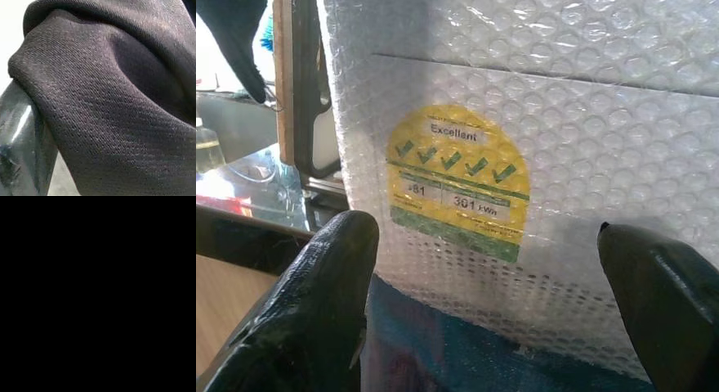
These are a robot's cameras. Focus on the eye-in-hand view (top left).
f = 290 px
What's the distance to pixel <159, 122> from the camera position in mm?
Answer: 74 mm
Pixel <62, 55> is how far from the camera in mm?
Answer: 72 mm
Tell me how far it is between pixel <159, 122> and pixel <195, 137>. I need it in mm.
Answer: 15 mm
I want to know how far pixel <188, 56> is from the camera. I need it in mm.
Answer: 91 mm
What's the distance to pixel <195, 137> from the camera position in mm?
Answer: 82 mm
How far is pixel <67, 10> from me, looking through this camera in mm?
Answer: 86 mm
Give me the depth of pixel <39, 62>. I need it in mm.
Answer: 70 mm
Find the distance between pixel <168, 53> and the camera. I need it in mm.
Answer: 87 mm
